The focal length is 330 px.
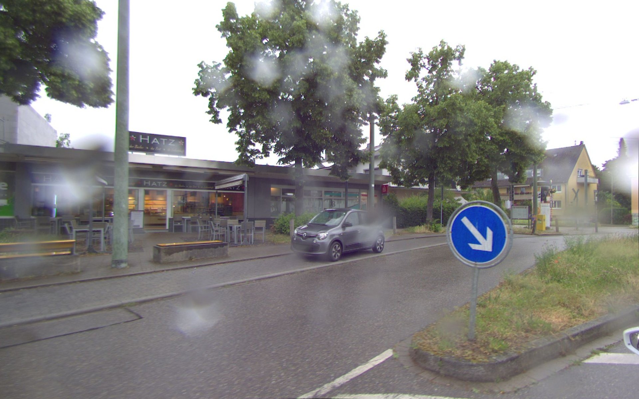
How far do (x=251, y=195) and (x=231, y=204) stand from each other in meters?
3.39

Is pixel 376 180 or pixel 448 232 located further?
pixel 376 180

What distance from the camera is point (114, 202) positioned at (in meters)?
8.10

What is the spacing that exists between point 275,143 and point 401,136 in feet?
34.8

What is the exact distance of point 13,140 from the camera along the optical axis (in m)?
14.9

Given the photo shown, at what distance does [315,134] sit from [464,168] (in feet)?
45.0

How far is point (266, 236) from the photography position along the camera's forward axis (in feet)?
48.5

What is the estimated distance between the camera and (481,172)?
2476cm

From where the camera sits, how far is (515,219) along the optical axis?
130 inches

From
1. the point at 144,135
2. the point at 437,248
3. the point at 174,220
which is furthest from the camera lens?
the point at 174,220

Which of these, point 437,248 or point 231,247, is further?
point 231,247

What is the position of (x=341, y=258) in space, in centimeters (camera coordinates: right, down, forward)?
(62, 167, 1013)

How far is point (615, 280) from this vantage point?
579 cm

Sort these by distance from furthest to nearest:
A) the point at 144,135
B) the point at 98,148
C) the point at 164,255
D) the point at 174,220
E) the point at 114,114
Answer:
the point at 174,220, the point at 144,135, the point at 98,148, the point at 164,255, the point at 114,114

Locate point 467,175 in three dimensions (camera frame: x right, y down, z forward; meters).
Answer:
(11.06, -1.91, 24.98)

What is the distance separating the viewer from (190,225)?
19.0 m

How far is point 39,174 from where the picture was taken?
15.7m

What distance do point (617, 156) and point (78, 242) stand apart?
100m

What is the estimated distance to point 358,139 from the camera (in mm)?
16663

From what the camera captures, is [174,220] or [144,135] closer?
[144,135]

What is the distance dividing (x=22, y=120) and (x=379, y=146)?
19.6 meters

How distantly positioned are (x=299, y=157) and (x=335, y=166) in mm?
2756

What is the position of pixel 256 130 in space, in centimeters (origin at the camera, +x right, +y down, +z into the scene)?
(-340, -356, 1701)
